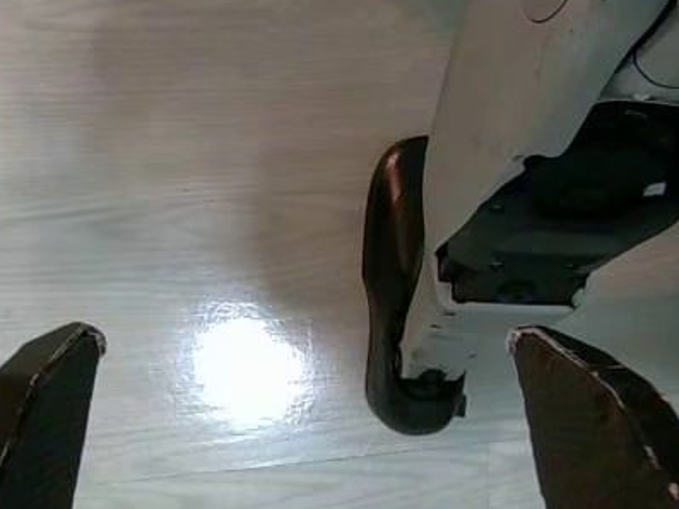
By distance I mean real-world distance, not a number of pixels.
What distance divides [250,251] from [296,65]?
131 mm

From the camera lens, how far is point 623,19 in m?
0.166

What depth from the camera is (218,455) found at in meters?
0.510

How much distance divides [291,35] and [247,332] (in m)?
0.208

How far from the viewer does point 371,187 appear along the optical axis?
0.487 metres

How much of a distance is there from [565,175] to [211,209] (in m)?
0.301

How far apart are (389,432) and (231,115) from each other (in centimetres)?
25.9

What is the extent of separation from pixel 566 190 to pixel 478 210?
29mm

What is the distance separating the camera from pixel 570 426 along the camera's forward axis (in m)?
0.096

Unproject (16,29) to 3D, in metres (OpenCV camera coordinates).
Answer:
(-0.206, -0.144, 0.427)

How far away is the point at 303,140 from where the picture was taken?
476 millimetres

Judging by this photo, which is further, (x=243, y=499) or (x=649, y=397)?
(x=243, y=499)

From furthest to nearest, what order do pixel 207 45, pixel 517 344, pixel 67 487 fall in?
pixel 207 45 → pixel 517 344 → pixel 67 487

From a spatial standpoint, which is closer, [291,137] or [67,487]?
[67,487]

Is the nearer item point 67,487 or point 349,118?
point 67,487

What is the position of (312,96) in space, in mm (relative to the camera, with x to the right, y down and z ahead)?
(-19, -106, 468)

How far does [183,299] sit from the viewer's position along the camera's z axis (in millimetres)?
488

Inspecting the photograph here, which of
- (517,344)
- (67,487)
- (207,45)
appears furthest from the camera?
(207,45)

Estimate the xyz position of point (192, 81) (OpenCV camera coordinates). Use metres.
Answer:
(-0.097, -0.115, 0.453)

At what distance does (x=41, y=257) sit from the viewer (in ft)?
1.512

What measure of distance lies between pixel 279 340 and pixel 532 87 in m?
0.344

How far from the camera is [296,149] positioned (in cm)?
47.7

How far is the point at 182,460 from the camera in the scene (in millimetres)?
506
